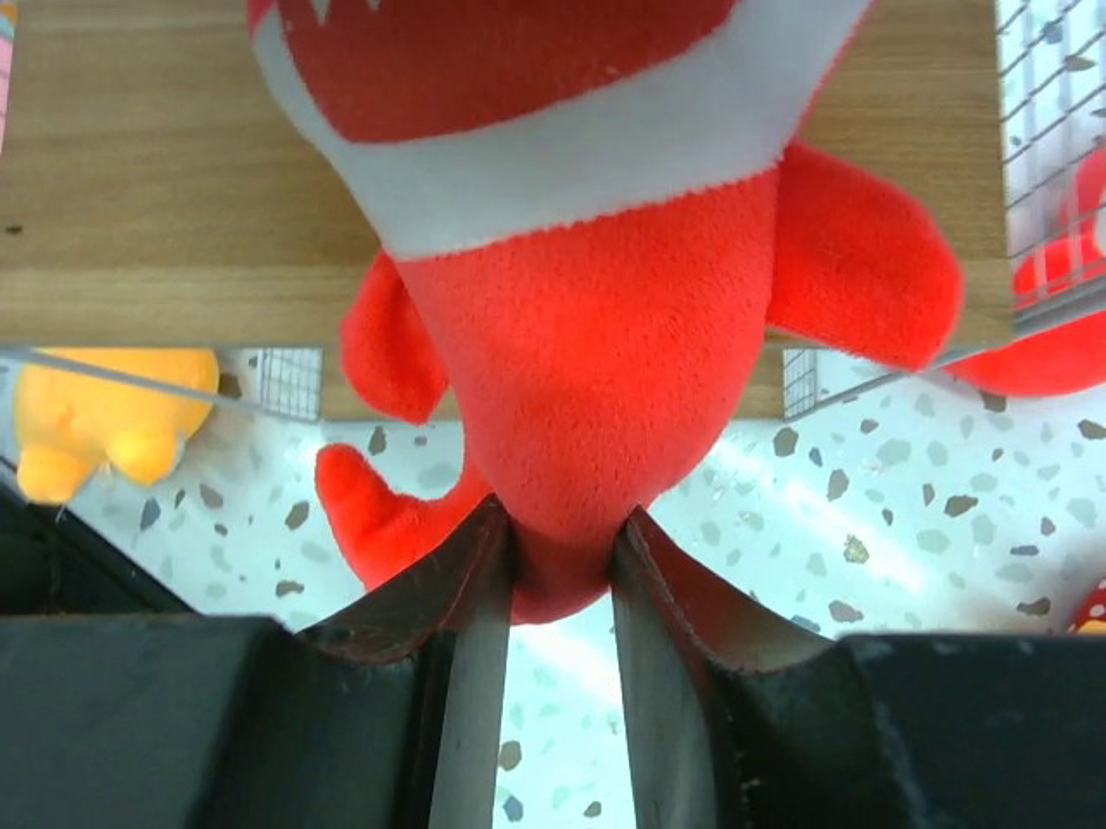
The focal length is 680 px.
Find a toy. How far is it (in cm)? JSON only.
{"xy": [581, 177], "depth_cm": 9.2}
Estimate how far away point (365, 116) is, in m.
0.09
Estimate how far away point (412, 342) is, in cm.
13.8
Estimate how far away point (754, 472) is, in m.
0.42
